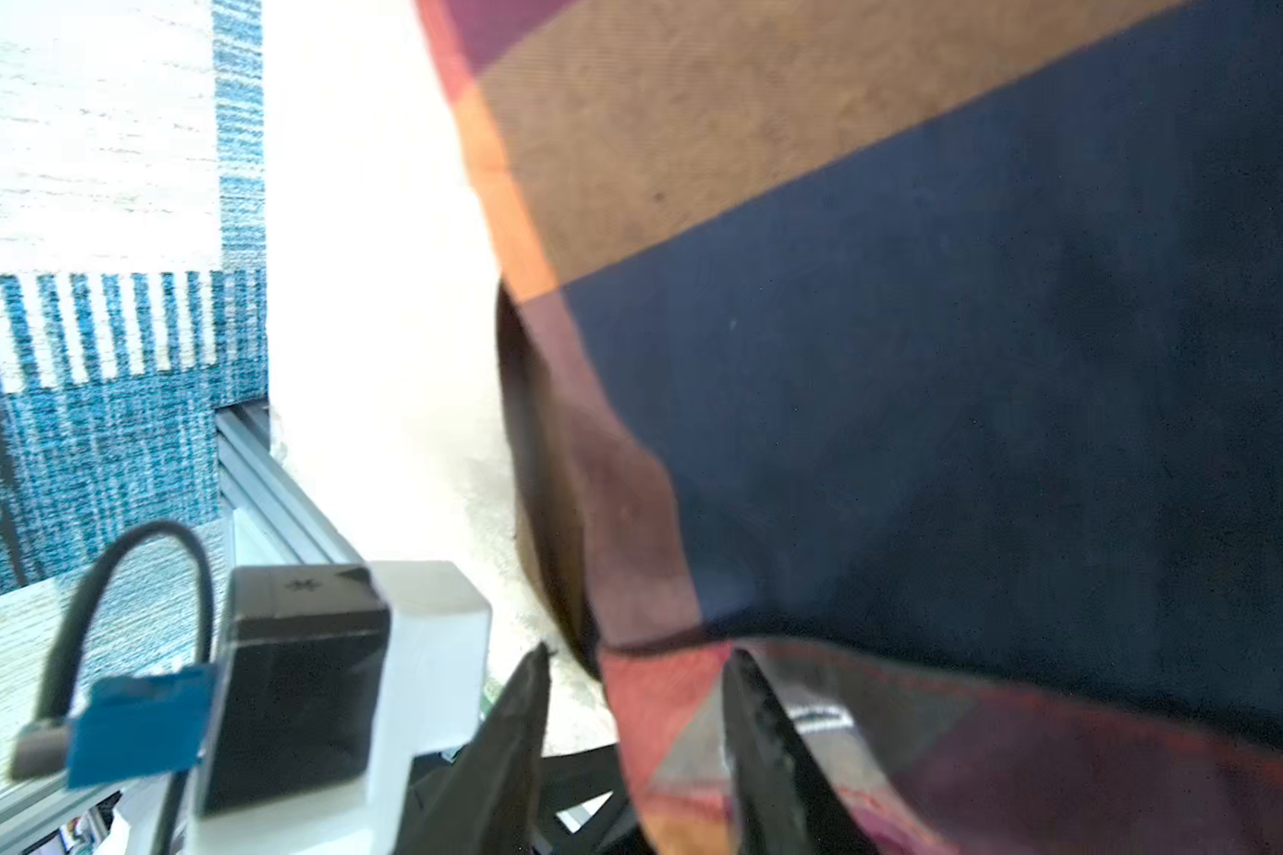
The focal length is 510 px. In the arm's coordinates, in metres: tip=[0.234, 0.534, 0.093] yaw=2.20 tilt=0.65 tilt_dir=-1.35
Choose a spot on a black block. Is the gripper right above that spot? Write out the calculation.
Black block: at (292, 686)
Where the gripper would land: (676, 632)
Offset right in the picture ≈ -0.044 m
Offset up in the picture ≈ 0.005 m (measured parallel to the ground, though from here the point appears below the landing spot)
Picture right, in the arm's axes = (cos(yaw), sin(yaw)) = (cos(2.20), sin(2.20)) = (-0.589, 0.808)
Picture up, in the arm's axes = (-sin(yaw), cos(yaw)) = (-0.808, -0.589)
Move = offset right * picture right + offset up * picture up = -0.044 * (-0.589, 0.808) + 0.005 * (-0.808, -0.589) = (0.022, -0.038) m
New position = tip + move = (0.234, 0.534) + (0.022, -0.038) = (0.256, 0.496) m
Length of the move = sqrt(0.022^2 + (-0.038)^2) = 0.044 m
Lined up (within 0.02 m)? 0.044 >= 0.02, so no
